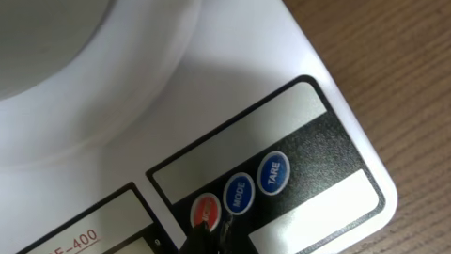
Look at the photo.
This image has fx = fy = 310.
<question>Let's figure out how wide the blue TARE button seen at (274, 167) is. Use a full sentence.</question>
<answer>Width-wise, the blue TARE button seen at (274, 167) comes in at 11 millimetres.</answer>
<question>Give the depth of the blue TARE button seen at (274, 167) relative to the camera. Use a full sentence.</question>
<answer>The distance from the camera to the blue TARE button seen at (274, 167) is 107 millimetres.</answer>
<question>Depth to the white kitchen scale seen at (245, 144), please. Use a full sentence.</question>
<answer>Measured from the camera, the white kitchen scale seen at (245, 144) is 107 millimetres away.</answer>
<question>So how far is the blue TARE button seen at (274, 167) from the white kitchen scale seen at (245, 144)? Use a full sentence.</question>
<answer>The blue TARE button seen at (274, 167) and the white kitchen scale seen at (245, 144) sit about 13 millimetres from each other.</answer>
